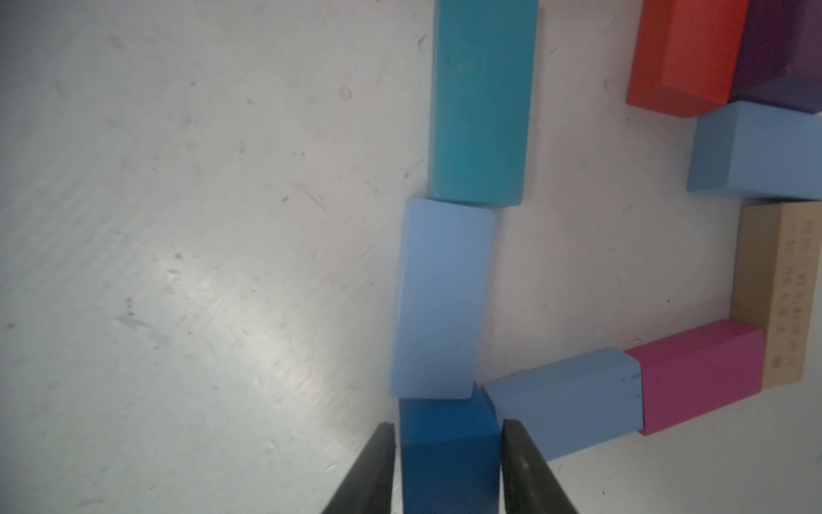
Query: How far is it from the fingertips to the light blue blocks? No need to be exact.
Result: 4 centimetres
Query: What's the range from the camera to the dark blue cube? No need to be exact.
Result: 8 centimetres
